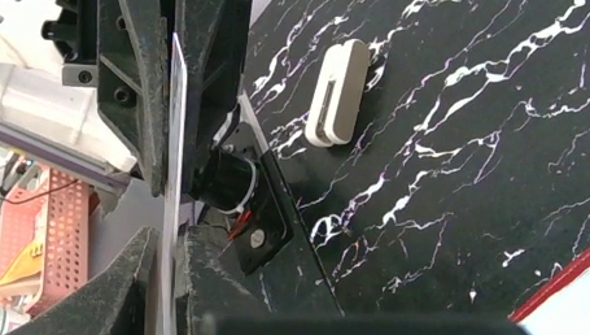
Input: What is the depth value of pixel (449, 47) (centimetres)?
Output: 49.7 cm
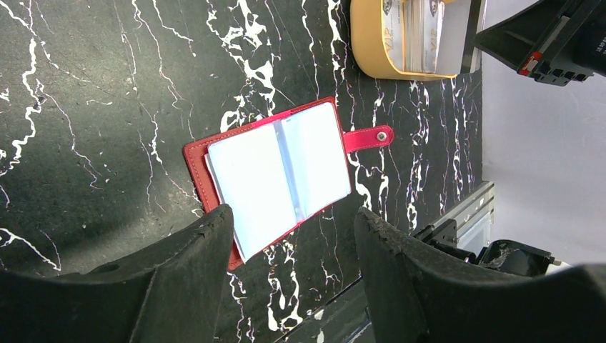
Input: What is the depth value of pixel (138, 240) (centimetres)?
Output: 20.2 cm
